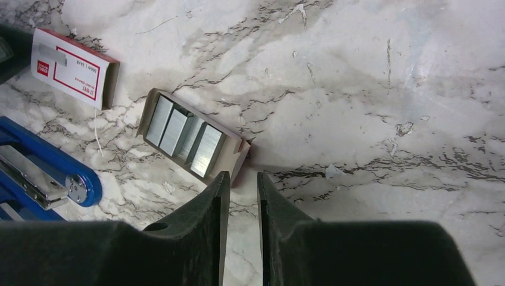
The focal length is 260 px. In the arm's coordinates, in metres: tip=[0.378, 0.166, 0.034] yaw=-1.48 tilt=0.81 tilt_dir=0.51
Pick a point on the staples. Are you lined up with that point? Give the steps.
Staples: at (183, 133)
Where the gripper would land if lowered vertically: (257, 169)
Error right in the image ≈ -0.054 m
Error up in the image ≈ 0.022 m
Image right, in the arm's axes = (cos(yaw), sin(yaw)) = (cos(-1.48), sin(-1.48)) = (0.091, -0.996)
Image up, in the arm's axes = (-sin(yaw), cos(yaw)) = (0.996, 0.091)
Move = error right × image right + error up × image up = -0.054 × (0.091, -0.996) + 0.022 × (0.996, 0.091) = (0.017, 0.056) m
Goal = tip + move = (0.378, 0.166) + (0.017, 0.056) = (0.395, 0.222) m
Length of the move = √(0.017² + 0.056²) = 0.059 m
Lined up (within 0.02 m)? 0.059 ≥ 0.02, so no
